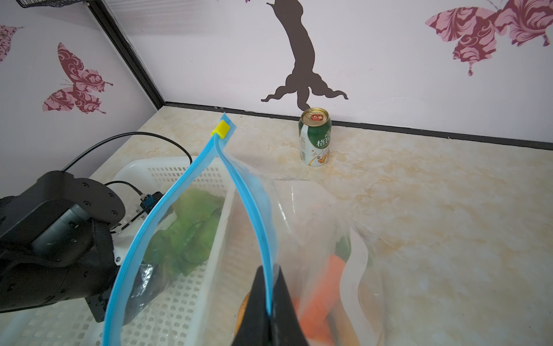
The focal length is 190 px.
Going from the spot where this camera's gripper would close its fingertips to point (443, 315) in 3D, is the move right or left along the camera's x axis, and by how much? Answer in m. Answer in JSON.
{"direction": "right", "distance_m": 0.239}

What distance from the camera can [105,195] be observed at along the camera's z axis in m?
0.221

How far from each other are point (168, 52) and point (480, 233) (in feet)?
2.782

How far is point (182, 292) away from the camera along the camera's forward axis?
33.1 centimetres

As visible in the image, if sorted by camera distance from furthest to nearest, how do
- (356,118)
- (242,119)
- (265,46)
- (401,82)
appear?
1. (242,119)
2. (356,118)
3. (265,46)
4. (401,82)

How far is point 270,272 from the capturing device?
78 mm

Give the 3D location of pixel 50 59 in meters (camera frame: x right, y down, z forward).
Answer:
(-0.574, -0.258, 0.508)

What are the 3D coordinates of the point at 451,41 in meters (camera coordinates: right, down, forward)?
(0.348, -0.218, 0.367)

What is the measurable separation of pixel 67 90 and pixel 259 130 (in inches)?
21.77

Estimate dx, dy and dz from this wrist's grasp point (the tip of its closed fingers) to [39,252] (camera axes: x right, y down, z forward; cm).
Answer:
(-20.2, 2.3, 7.7)

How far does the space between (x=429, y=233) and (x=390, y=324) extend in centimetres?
15.3

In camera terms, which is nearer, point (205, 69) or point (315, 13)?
point (315, 13)

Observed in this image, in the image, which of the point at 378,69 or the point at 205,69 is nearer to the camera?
the point at 378,69

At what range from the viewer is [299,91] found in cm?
55.0

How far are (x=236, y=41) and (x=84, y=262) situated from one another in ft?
1.706

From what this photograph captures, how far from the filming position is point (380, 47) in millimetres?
413

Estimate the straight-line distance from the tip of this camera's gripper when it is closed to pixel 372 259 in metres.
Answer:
0.295

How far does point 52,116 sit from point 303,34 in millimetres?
695

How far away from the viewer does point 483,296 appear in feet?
0.876

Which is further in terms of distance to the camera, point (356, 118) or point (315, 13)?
point (356, 118)

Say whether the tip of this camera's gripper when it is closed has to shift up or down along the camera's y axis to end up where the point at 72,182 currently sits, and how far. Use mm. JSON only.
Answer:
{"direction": "up", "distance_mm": 33}

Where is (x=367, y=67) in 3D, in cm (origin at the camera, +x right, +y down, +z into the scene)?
(22.8, -20.9, 44.7)

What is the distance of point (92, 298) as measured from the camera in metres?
0.247

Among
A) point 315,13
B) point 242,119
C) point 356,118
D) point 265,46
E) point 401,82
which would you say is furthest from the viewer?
point 242,119

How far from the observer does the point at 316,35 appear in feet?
1.446

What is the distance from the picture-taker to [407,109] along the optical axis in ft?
1.550

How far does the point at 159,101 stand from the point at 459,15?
88.5 centimetres
